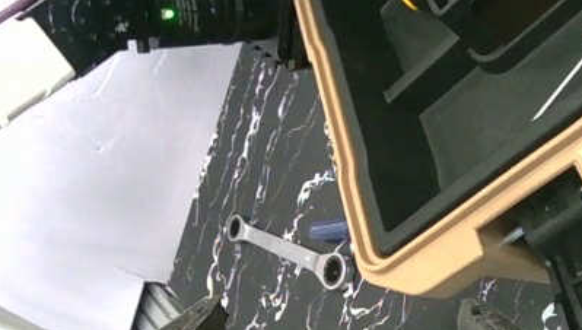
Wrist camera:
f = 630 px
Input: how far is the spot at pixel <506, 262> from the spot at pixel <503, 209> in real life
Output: 29 mm
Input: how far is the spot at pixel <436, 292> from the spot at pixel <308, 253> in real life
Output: 355 mm
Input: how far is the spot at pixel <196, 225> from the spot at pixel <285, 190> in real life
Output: 206 mm
